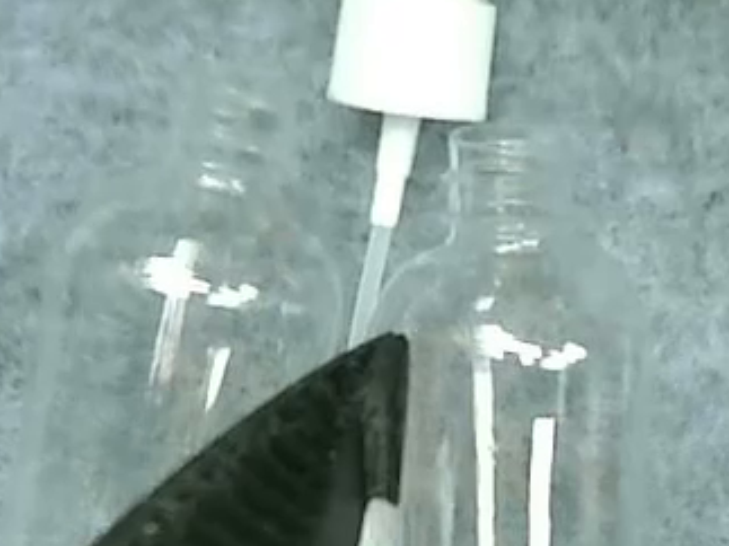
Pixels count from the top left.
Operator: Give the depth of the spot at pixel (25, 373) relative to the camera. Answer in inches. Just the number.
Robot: 7.3
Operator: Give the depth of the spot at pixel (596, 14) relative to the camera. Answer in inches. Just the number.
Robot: 5.9
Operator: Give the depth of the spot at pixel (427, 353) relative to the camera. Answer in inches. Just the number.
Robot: 6.8
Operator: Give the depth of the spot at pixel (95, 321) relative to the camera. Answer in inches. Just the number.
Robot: 7.1
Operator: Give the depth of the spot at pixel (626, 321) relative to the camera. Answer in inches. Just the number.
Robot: 6.5
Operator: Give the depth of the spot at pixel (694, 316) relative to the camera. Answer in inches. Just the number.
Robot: 6.5
